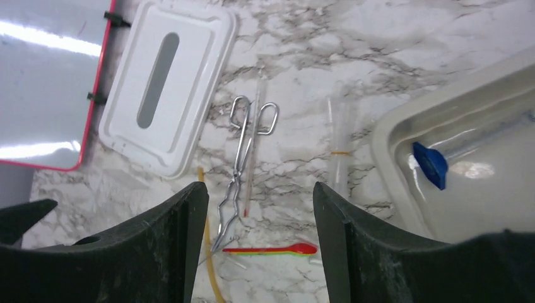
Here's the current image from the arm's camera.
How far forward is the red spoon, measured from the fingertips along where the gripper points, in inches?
Something like 2 inches.
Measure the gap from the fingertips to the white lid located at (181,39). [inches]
That's about 16 inches.
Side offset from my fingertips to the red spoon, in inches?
Probably 2 inches right.
